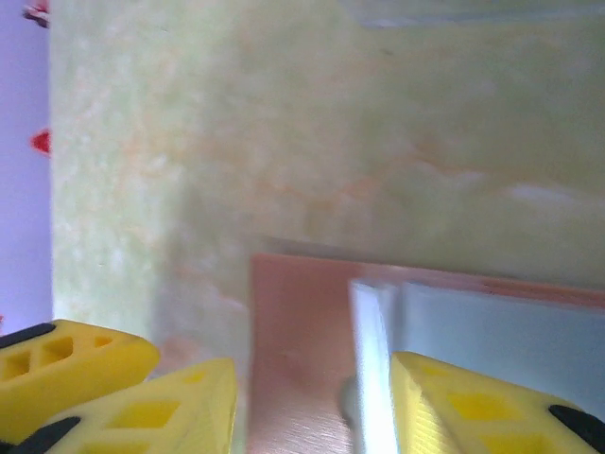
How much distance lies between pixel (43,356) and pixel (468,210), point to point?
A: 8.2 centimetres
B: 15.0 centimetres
B
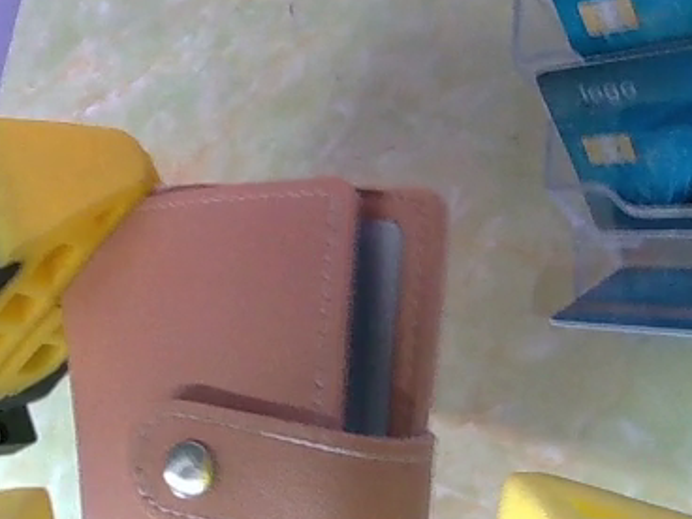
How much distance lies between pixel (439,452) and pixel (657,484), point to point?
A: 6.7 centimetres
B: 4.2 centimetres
A
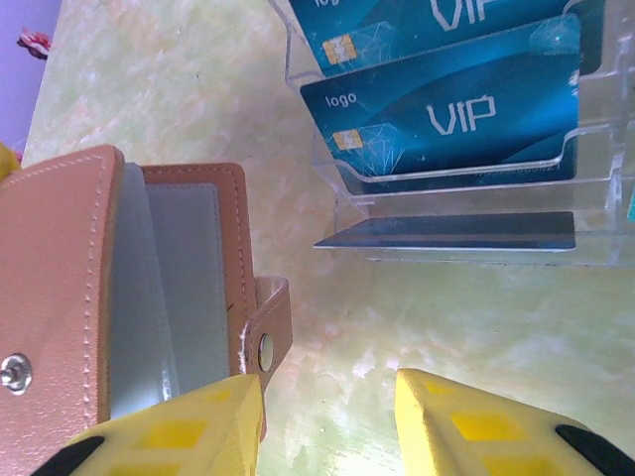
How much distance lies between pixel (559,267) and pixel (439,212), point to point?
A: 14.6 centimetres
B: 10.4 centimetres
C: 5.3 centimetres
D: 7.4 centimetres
C
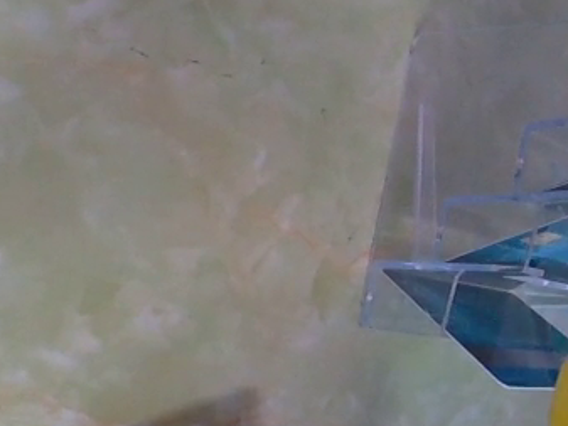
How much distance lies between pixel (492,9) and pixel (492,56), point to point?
1.8 centimetres.
